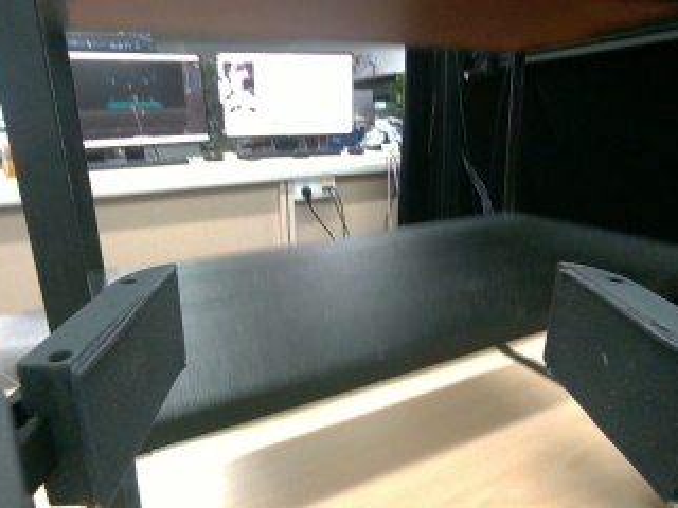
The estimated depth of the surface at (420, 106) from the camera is one hundred thirty-four centimetres.
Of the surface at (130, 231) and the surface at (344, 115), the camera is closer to the surface at (130, 231).
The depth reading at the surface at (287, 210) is one hundred fifty-three centimetres.
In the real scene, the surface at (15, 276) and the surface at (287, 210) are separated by seventy-nine centimetres, point to point.
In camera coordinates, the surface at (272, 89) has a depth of one hundred seventy-five centimetres.
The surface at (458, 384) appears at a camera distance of thirty-eight centimetres.
